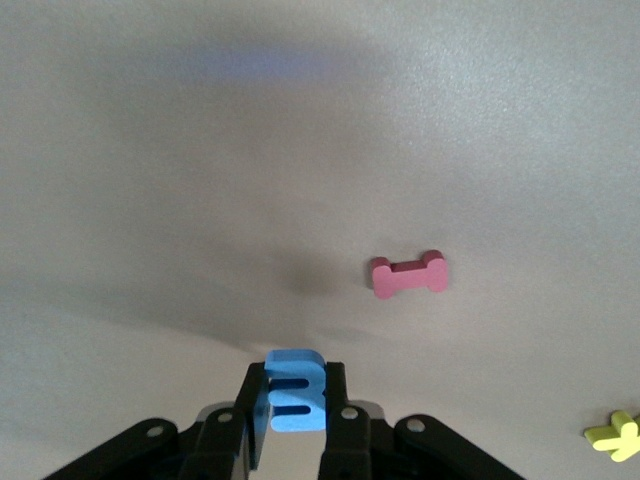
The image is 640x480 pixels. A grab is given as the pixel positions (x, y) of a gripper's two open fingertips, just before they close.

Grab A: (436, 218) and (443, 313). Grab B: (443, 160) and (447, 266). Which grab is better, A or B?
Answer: A

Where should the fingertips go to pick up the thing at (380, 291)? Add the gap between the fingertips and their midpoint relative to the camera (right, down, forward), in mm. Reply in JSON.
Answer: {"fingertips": [[368, 304], [450, 237]], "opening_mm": 47, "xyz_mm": [37, 13, 169]}

